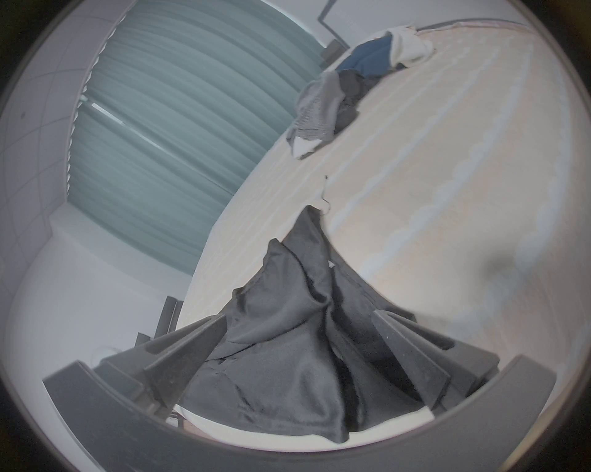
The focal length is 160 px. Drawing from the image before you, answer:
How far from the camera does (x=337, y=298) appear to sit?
0.130 metres

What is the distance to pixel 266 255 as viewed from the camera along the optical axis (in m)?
0.230

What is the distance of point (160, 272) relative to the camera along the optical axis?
193.2 cm

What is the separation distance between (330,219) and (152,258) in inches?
112.84

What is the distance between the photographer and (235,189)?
1604 mm

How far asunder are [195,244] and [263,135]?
1.594 metres

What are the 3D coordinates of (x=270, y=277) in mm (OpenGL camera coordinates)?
(-34, -57, -212)

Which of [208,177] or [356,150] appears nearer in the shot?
[356,150]

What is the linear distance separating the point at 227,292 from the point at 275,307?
211mm

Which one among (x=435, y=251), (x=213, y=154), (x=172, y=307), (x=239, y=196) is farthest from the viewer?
(x=172, y=307)

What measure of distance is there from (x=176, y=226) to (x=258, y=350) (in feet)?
7.093

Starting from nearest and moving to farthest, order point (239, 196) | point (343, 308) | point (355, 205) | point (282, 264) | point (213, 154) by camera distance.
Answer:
point (343, 308) → point (355, 205) → point (282, 264) → point (239, 196) → point (213, 154)

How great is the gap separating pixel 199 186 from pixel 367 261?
1.842 metres

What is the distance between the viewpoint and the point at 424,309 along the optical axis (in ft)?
0.254

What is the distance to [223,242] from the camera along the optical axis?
636 millimetres

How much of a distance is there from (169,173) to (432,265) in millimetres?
2029

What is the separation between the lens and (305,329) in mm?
122

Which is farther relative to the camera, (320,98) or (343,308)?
(320,98)

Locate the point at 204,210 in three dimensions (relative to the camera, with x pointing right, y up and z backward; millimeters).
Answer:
(-1048, 294, -1681)

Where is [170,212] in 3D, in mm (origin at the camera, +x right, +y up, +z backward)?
(-1501, 284, -1606)

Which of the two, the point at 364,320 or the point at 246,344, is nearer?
the point at 364,320

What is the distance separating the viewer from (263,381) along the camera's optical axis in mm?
119

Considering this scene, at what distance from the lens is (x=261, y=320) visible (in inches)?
7.14
